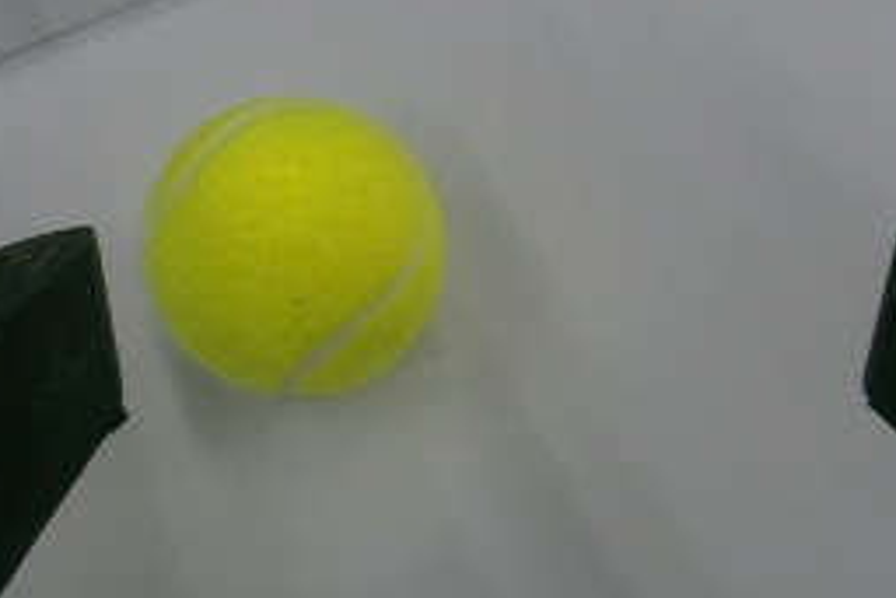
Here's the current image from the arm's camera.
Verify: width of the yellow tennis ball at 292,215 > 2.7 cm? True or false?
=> True.
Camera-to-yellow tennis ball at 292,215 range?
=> 14.8 cm.
